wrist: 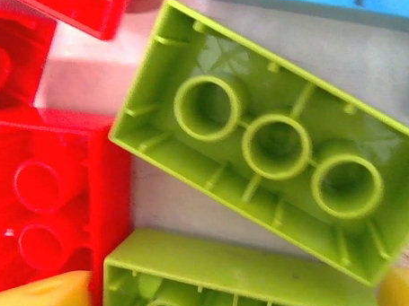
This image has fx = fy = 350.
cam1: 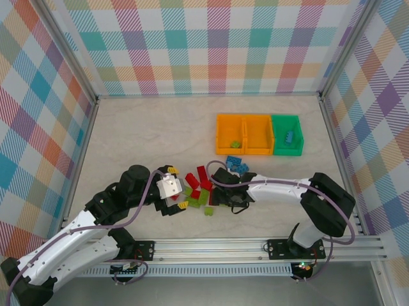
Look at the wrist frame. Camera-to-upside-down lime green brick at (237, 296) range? About 8.2 cm
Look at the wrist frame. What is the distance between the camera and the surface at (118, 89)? About 9.8 cm
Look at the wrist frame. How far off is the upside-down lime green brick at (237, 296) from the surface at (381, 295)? About 4.0 cm
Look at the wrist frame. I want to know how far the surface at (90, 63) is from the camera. About 9.9 cm
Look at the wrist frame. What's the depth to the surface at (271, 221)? About 7.6 cm
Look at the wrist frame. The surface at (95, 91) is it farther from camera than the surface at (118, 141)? Yes
